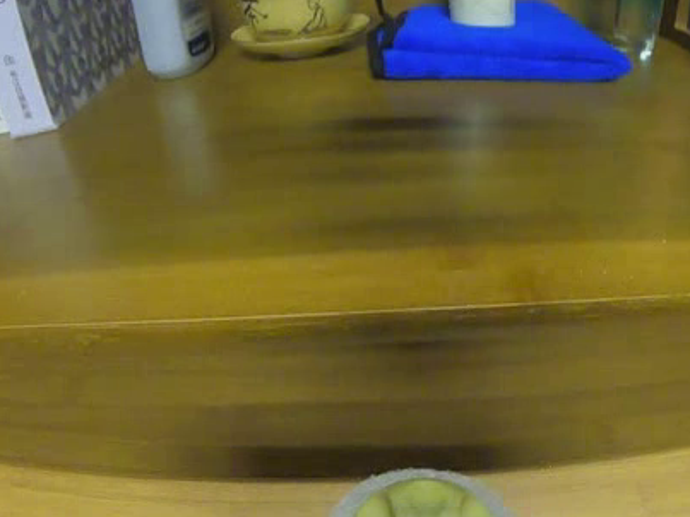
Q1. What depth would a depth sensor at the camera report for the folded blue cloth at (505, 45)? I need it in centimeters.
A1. ~27.0 cm

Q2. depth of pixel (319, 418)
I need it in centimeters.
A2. ~24.6 cm

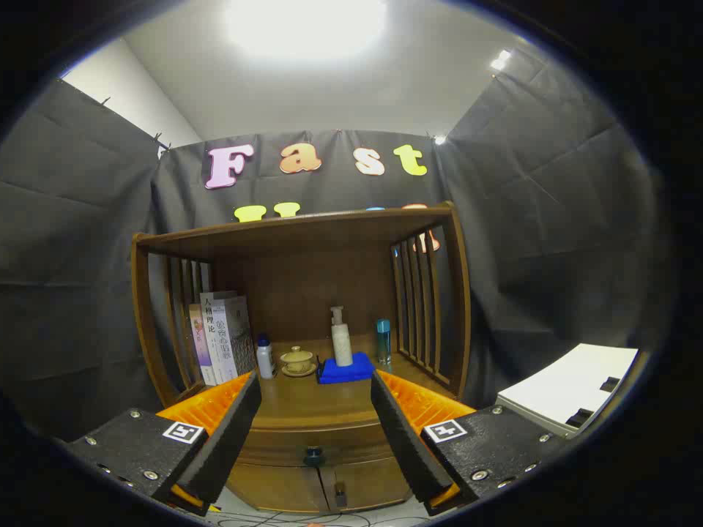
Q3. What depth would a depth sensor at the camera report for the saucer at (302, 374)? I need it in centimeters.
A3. ~51.8 cm

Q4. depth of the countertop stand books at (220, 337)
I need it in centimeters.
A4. ~43.8 cm

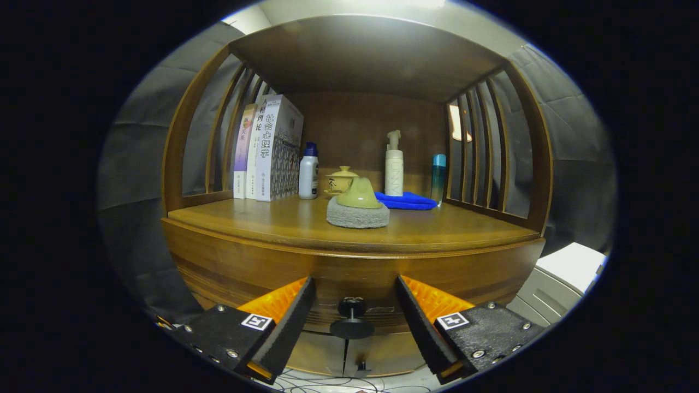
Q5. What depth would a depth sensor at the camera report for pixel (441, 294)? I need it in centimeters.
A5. ~10.1 cm

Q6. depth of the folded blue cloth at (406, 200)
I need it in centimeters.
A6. ~33.1 cm

